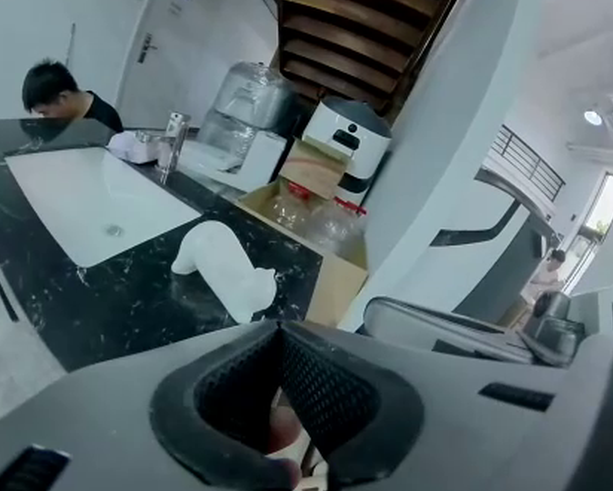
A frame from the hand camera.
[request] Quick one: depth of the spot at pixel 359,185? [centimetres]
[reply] I'd estimate 138.1 centimetres.
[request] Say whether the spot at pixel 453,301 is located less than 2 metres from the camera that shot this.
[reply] Yes.
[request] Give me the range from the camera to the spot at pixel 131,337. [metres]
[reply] About 0.203 metres.
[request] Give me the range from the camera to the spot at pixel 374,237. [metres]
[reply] It's about 1.045 metres away.
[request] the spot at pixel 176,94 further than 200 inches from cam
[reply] No.
